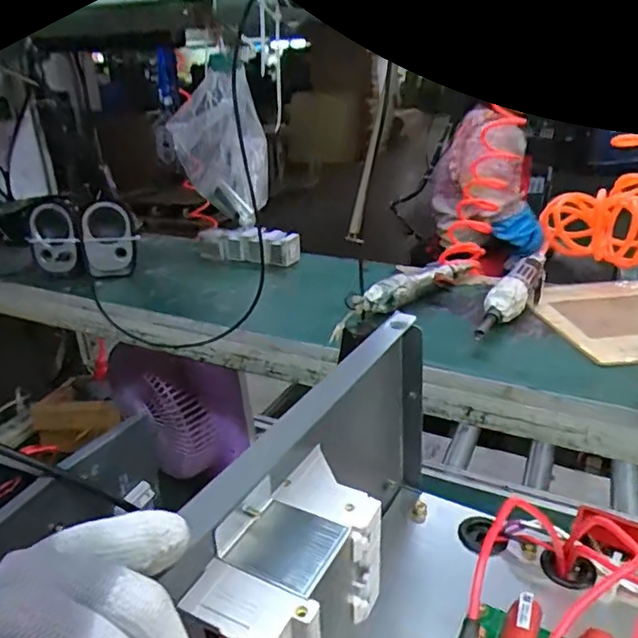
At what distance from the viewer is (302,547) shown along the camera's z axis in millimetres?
243

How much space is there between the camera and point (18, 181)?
1.035 m

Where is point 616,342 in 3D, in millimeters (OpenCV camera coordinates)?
(324, 25, 614)

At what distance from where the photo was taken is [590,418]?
537 millimetres

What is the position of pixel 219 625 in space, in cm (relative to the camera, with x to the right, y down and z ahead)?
(-3.2, 9.9, 18.1)

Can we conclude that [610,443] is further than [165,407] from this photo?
No

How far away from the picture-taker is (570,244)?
2.559 ft

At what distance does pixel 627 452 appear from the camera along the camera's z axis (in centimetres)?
53.4

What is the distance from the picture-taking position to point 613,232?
2.707 ft

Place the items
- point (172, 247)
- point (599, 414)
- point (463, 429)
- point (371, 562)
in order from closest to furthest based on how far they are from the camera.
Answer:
point (371, 562), point (599, 414), point (172, 247), point (463, 429)

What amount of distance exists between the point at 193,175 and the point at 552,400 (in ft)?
2.224

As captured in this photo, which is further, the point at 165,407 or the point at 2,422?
the point at 2,422

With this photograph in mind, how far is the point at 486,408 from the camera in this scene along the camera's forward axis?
580 mm

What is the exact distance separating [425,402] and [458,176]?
114.3 cm

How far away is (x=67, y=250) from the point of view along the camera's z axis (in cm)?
85.3

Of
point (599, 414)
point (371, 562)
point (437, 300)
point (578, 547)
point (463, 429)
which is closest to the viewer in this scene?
point (371, 562)

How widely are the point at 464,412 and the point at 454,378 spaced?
5.2 cm

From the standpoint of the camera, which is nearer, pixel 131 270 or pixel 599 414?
pixel 599 414

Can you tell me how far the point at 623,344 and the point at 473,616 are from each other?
44.7 centimetres

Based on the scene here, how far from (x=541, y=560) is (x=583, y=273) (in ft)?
5.386

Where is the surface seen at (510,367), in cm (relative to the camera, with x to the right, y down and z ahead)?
(20.9, 5.4, 61.5)

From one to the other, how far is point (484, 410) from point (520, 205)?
1.190 m

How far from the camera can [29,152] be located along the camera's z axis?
1.059 meters
